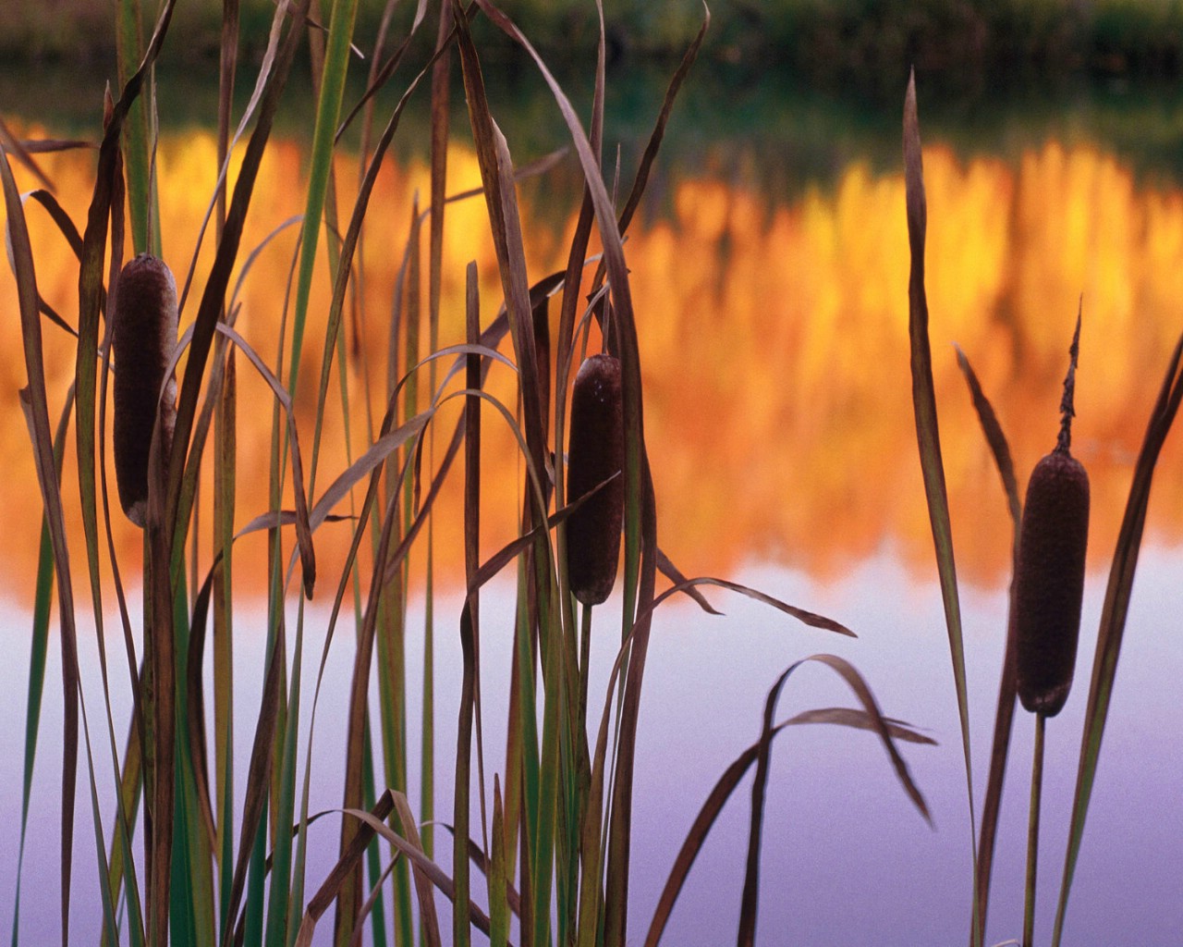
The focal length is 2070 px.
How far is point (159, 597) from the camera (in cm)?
127.7
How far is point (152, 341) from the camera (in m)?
1.281
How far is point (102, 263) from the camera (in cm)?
132.1
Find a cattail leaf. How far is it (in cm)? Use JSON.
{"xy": [933, 438], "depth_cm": 126.1}
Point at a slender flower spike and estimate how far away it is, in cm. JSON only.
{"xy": [1051, 567], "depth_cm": 128.7}
